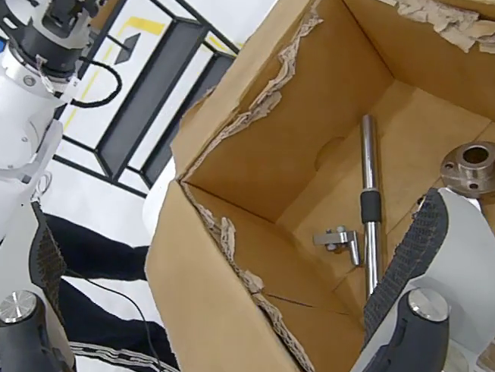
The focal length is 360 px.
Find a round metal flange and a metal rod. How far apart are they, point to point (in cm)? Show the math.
Round metal flange: pixel (483, 167), depth ≈ 29.4 cm
Metal rod: pixel (368, 164), depth ≈ 38.5 cm
Difference across the image ≈ 6.5 cm
Depth difference = 38.5 - 29.4 = 9.1 cm
Straight-line distance = √(difference across the image² + depth difference²) = √(6.5² + 9.1²) = 11.2 cm
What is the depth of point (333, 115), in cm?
40.0
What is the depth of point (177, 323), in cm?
32.5
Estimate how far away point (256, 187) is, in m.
0.413
